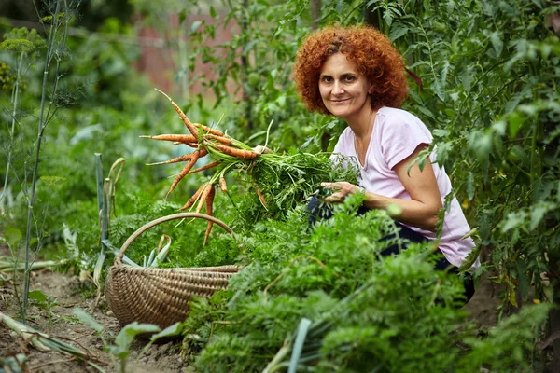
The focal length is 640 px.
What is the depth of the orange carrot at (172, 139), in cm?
293.4
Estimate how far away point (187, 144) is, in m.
2.939
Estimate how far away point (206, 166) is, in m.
2.975
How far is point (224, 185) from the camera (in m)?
2.877
